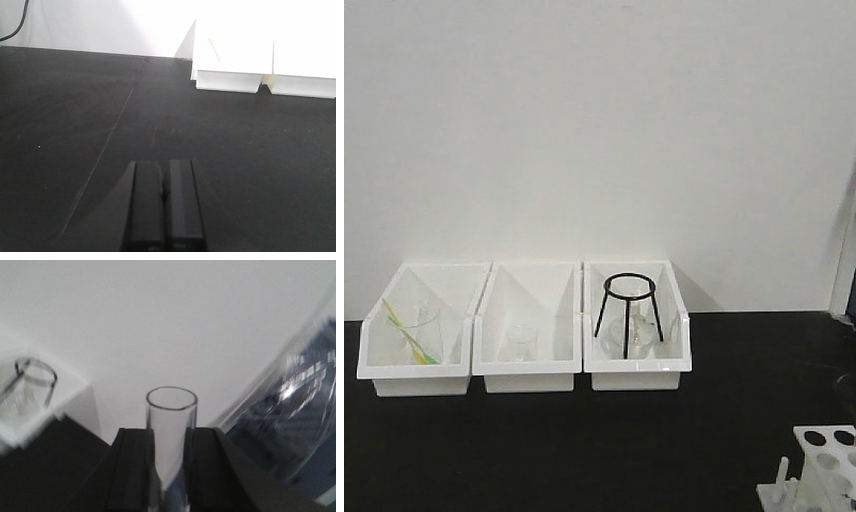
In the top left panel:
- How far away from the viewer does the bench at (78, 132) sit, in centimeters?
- It's roughly 41.6 centimeters from the lens.
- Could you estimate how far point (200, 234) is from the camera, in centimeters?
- Roughly 7.1 centimeters from the viewpoint.
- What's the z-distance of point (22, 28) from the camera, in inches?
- Depth: 29.8 inches.
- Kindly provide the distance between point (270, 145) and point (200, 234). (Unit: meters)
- Roughly 0.367 meters in a straight line.
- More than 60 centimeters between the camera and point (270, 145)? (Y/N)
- N
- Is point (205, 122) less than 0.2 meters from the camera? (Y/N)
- N
